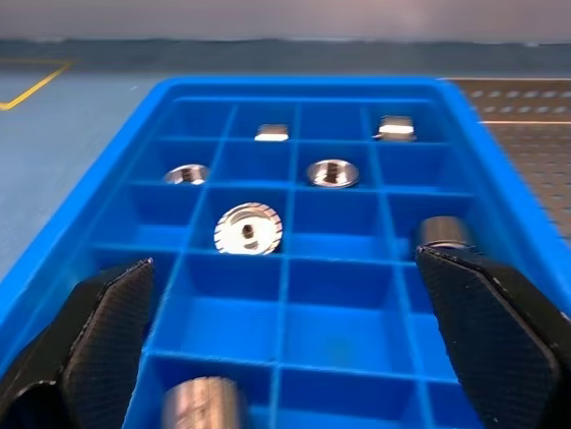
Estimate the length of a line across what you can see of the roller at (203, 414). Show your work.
Real span ≈ 3.2 cm
Opposite edges: (163, 414), (245, 414)
Apparent span = 245 - 163 = 82 px
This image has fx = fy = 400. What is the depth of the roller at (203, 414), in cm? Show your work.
Depth = focal length × real span / apparent span = 400 × 3.2 / 82 = 15.6 cm
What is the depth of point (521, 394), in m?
0.065
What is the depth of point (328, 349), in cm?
19.8
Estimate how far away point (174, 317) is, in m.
0.198
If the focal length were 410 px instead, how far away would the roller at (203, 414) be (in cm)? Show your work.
Depth = focal length × real span / apparent span = 410 × 3.2 / 82 = 16.0 cm
